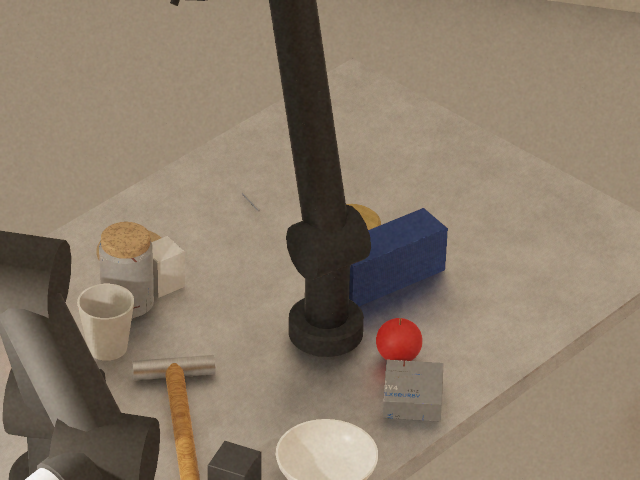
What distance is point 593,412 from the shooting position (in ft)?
15.537

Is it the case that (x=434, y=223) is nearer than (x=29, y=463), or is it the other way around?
(x=29, y=463)

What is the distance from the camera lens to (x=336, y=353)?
3502 mm

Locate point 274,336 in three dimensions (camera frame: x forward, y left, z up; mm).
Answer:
(3540, 63, -133)

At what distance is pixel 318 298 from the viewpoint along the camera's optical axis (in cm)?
347.1

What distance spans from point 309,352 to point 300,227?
0.642 ft

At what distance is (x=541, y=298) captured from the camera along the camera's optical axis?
3.619 m

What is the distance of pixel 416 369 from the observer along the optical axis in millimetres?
3444

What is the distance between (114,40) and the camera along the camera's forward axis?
5.683m

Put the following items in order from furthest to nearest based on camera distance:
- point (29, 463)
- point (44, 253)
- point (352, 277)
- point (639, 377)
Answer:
point (639, 377) → point (352, 277) → point (29, 463) → point (44, 253)

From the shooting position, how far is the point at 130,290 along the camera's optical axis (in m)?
3.526

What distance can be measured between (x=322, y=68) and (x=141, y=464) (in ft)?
2.258

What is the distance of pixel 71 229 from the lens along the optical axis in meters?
3.721

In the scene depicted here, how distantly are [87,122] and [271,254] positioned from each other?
181.8 cm

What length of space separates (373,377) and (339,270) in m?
0.156

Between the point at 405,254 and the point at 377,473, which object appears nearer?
the point at 377,473

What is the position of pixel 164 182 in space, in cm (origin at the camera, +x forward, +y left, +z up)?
(381.7, 23.1, 8.5)
